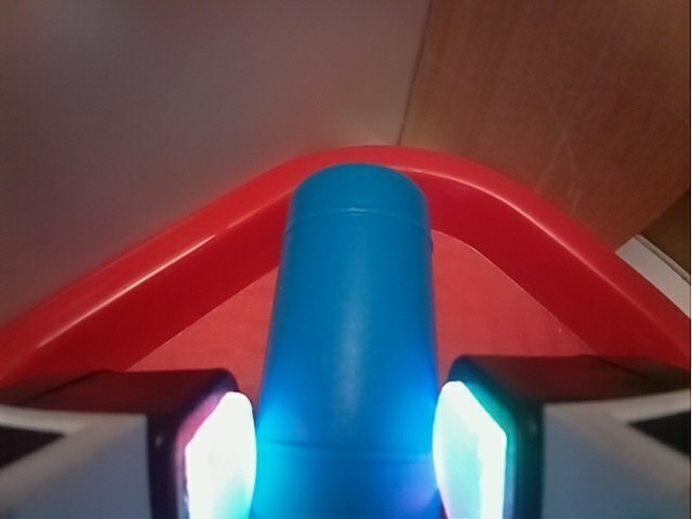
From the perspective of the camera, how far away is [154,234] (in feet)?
0.314

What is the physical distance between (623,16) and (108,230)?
126mm

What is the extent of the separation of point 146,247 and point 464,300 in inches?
3.63

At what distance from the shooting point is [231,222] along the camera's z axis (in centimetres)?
10.0

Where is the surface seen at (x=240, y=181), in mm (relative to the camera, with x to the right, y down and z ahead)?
(-26, -24, 104)

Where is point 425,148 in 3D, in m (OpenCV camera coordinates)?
(0.036, -0.043, 0.130)

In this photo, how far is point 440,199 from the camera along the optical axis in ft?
0.376

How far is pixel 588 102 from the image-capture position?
0.081 meters

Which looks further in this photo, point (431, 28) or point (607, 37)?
point (431, 28)

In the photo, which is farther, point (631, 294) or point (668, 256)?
point (668, 256)

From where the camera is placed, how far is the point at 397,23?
0.321 ft

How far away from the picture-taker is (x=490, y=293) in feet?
0.357

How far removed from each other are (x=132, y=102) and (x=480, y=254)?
0.105 metres

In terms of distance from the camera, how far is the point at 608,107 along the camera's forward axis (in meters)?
0.078

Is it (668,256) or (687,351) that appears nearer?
(687,351)

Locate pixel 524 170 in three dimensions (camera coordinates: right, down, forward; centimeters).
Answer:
(5.9, -2.8, 10.5)

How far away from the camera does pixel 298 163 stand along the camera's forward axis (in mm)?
111

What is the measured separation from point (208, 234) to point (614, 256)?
112 mm

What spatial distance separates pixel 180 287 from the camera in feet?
0.318
